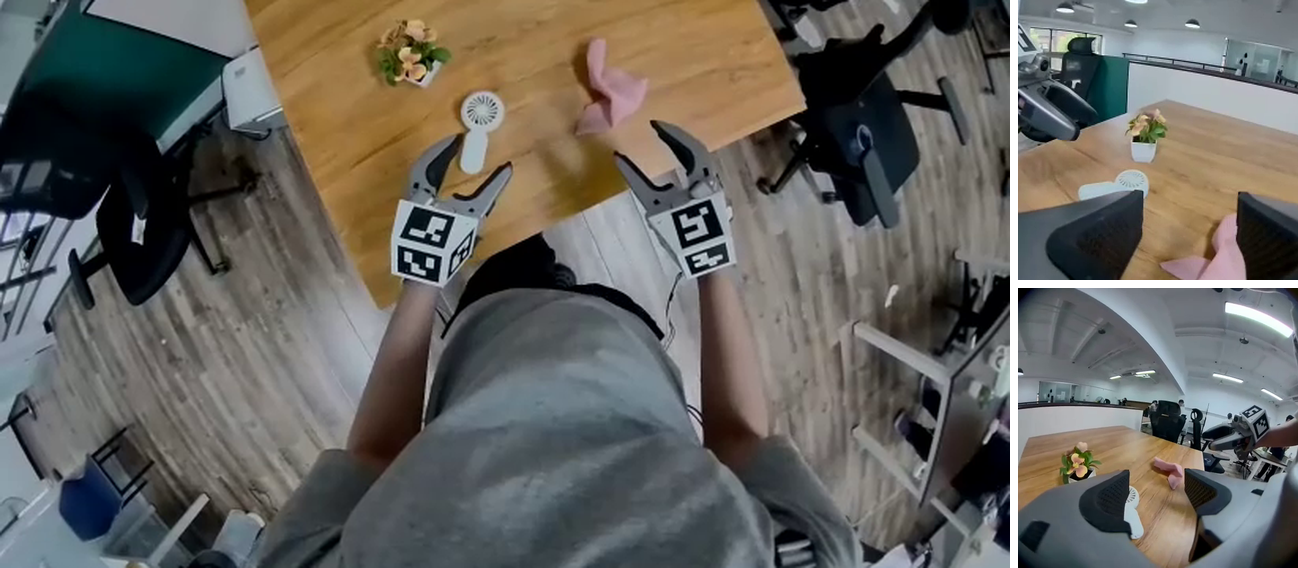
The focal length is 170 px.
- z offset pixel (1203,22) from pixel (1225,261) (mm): 4718
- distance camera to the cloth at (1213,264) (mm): 212
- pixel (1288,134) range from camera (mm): 765
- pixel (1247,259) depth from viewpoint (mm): 74
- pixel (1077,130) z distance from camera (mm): 212
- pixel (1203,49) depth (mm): 5341
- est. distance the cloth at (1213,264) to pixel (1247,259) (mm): 182
